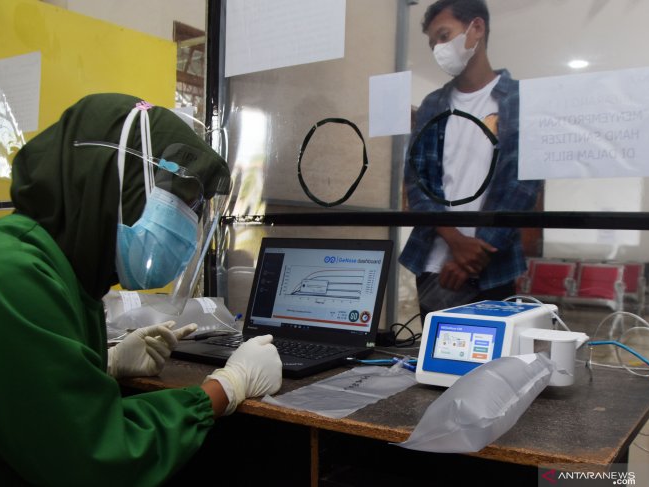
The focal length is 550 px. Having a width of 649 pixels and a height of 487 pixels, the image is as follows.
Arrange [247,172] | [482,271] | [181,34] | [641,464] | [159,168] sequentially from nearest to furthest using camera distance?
[159,168] → [641,464] → [482,271] → [247,172] → [181,34]

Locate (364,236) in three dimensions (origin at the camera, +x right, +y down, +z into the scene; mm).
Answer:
(116, -20, 1589)

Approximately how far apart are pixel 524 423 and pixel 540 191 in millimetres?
661

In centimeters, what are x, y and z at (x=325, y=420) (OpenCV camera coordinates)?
(0, 25, 77)

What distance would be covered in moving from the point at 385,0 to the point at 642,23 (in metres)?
0.64

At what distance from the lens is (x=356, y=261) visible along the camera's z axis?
1.28 m

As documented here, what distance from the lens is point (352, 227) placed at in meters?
1.58

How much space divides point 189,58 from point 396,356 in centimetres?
156

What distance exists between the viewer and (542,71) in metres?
1.25

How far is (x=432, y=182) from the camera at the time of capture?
1412 mm

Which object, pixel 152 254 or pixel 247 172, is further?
pixel 247 172

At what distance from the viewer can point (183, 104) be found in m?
2.15

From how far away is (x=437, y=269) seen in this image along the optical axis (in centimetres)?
142

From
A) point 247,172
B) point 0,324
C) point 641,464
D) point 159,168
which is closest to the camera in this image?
point 0,324

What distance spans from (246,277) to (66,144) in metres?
0.96

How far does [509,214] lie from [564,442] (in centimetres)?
68

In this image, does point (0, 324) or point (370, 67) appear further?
point (370, 67)

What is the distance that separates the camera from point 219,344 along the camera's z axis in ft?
4.14

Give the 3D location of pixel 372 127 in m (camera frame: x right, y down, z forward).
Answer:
(0.13, -0.31, 1.48)

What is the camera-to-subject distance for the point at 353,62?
1538mm

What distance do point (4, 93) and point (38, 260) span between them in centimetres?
157

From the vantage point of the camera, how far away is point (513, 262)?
4.29ft
